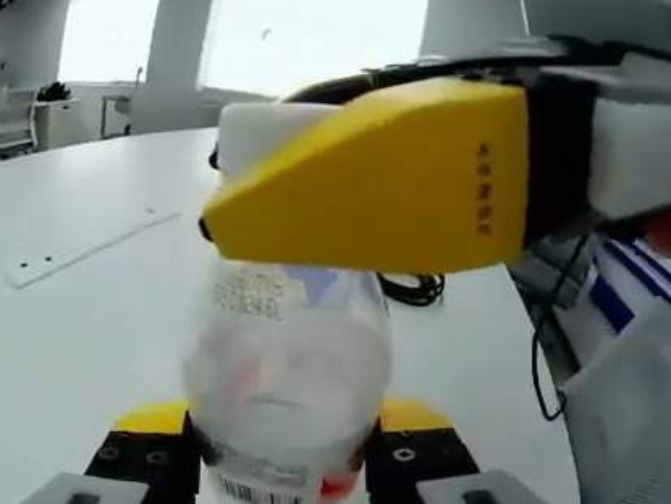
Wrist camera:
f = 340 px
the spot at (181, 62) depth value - 2437 millimetres
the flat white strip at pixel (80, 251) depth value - 323 millimetres
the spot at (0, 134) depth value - 1658 millimetres
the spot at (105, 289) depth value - 282 millimetres
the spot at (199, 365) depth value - 77 millimetres
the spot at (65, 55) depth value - 2684 millimetres
